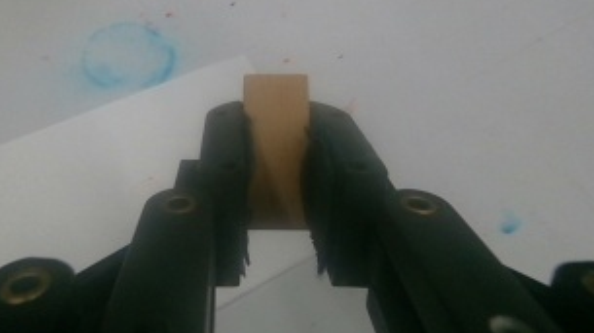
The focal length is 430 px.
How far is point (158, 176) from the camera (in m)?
0.19
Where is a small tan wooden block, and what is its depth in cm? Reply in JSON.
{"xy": [275, 135], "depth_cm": 9.9}
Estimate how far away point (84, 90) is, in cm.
21.2
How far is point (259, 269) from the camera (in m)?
0.18
